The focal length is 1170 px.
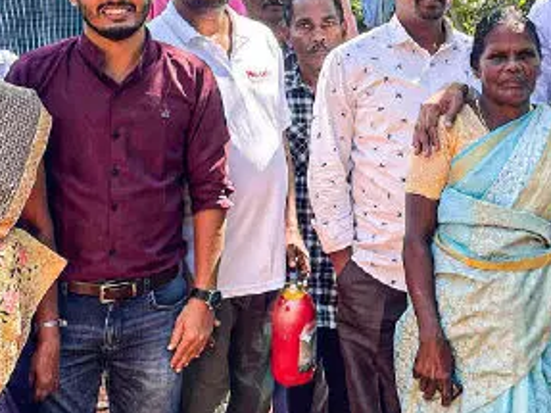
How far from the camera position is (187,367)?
356 centimetres

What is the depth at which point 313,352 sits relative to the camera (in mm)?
3983

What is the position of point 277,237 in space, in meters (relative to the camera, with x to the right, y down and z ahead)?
(0.01, 0.10, 3.84)

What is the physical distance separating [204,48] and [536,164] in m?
1.21

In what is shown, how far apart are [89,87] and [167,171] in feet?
1.02

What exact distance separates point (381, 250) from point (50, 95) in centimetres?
108

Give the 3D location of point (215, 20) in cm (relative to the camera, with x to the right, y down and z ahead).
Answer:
(-19, -62, 390)

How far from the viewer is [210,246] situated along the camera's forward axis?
3.39 meters

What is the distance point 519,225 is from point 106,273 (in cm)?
114

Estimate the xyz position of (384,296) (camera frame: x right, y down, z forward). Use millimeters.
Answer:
(338, 279, 3589)

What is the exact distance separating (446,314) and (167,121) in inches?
37.1

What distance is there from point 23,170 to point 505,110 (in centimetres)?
132

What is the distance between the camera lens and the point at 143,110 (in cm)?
326

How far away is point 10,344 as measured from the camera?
10.2 feet

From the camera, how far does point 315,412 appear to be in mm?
4957

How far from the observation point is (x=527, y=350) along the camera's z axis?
10.4ft

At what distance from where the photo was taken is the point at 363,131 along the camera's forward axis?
3.65 metres

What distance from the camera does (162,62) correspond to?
11.0 ft
